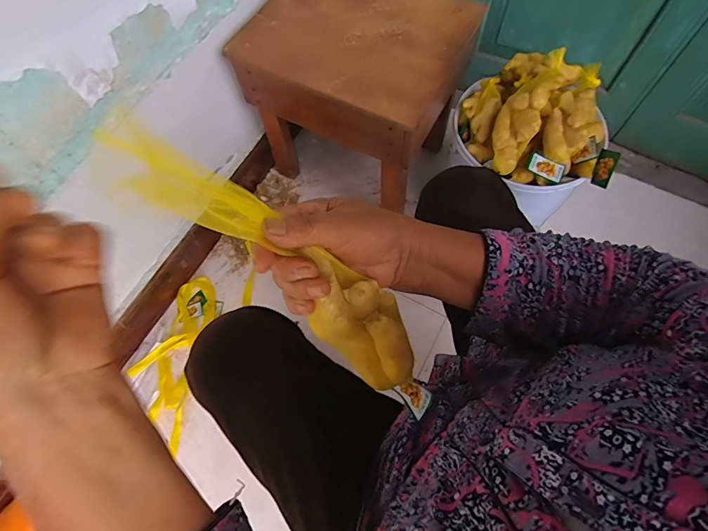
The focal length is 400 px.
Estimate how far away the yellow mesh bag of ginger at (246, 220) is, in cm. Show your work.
Edges: (102, 125), (430, 394)
True span ≈ 32.1 cm
Span in the image = √((430 − 102)² + (394 − 125)²) = 424 px
Depth = focal length × true span ÷ span in the image = 400 × 32.1 ÷ 424 = 30.3 cm
